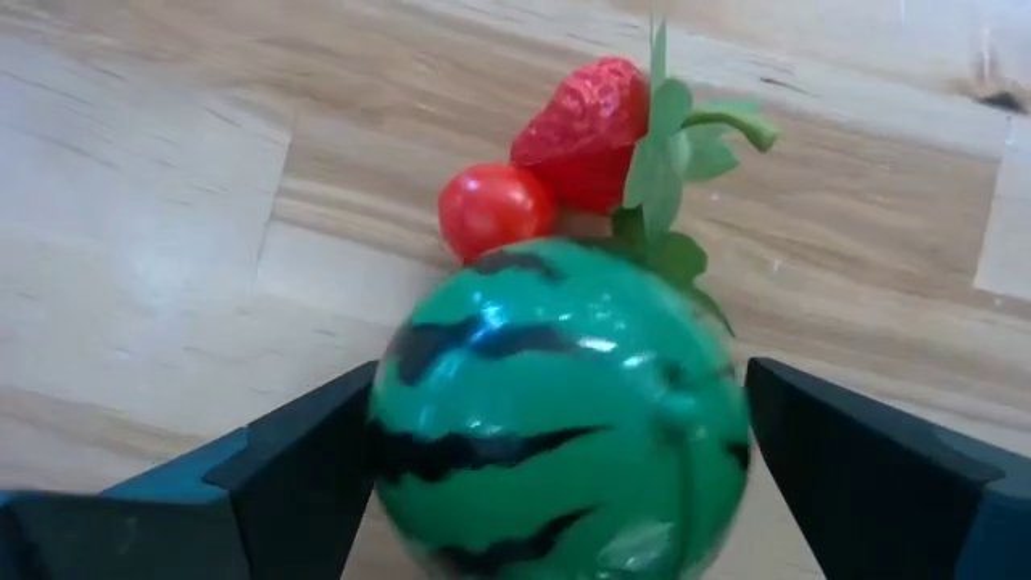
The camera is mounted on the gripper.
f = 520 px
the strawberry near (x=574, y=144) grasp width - 28 mm
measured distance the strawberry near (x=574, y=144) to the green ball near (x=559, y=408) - 56 mm
